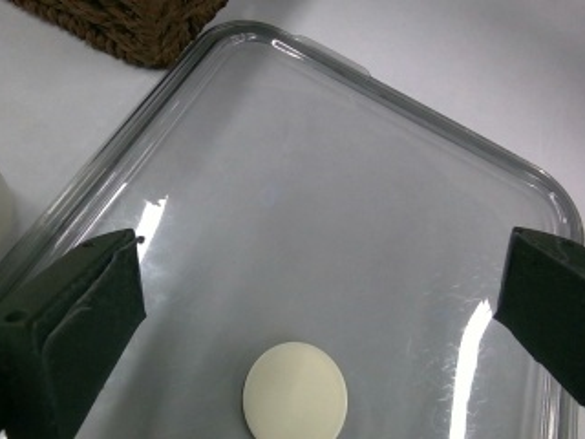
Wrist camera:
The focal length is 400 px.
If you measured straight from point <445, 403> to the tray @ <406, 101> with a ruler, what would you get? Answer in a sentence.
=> The tray @ <406, 101> lies at a distance from point <445, 403> of about 13.9 centimetres.
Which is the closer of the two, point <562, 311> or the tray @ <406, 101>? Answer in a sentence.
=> When point <562, 311> and the tray @ <406, 101> are compared by distance to the camera, the closer is point <562, 311>.
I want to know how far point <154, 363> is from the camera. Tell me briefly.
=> The distance from the camera to point <154, 363> is 12.6 centimetres.
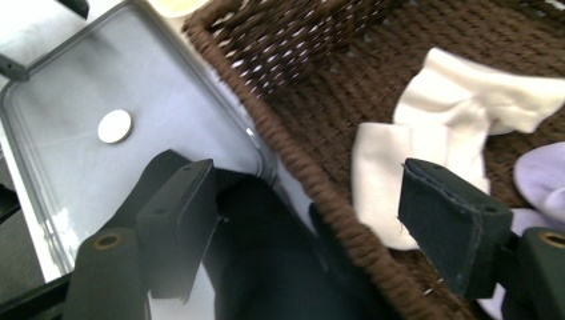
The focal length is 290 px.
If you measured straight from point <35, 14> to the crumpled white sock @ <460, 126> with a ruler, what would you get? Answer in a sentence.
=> The crumpled white sock @ <460, 126> lies at a distance from point <35, 14> of about 50.9 centimetres.
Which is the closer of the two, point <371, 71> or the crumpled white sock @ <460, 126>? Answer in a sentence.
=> When point <371, 71> and the crumpled white sock @ <460, 126> are compared by distance to the camera, the closer is the crumpled white sock @ <460, 126>.
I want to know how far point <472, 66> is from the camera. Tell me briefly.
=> The distance from the camera to point <472, 66> is 19.7 centimetres.
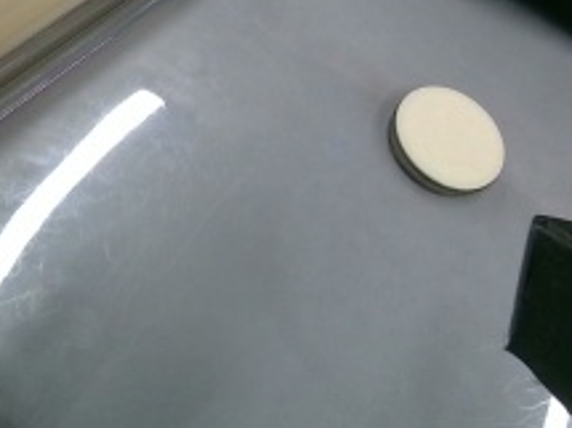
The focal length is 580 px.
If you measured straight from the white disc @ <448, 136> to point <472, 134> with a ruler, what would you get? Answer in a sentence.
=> Point <472, 134> lies at a distance from the white disc @ <448, 136> of about 0.9 centimetres.
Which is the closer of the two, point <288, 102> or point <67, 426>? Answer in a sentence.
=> When point <288, 102> and point <67, 426> are compared by distance to the camera, the closer is point <67, 426>.
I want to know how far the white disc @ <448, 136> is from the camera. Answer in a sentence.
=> The distance from the camera to the white disc @ <448, 136> is 18.3 centimetres.
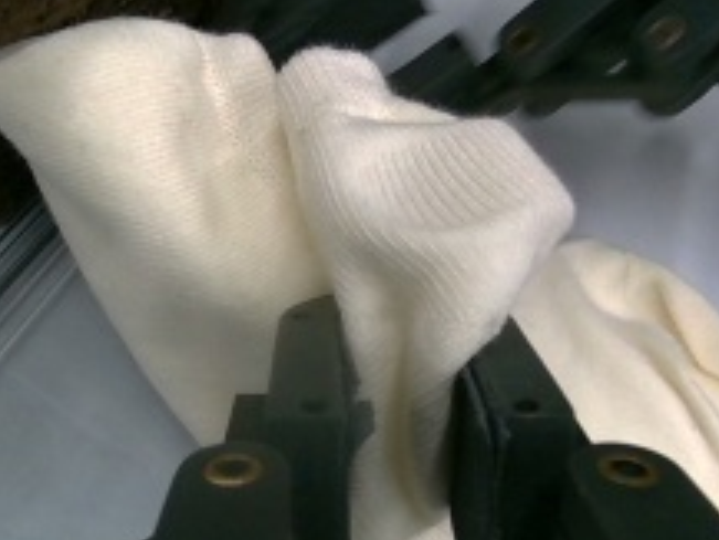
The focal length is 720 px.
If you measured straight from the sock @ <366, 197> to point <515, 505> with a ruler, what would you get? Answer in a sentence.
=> Point <515, 505> lies at a distance from the sock @ <366, 197> of about 3.7 centimetres.
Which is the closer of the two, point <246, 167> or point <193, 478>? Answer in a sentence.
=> When point <246, 167> and point <193, 478> are compared by distance to the camera, the closer is point <193, 478>.
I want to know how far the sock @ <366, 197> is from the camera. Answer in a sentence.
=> The distance from the camera to the sock @ <366, 197> is 8.2 centimetres.
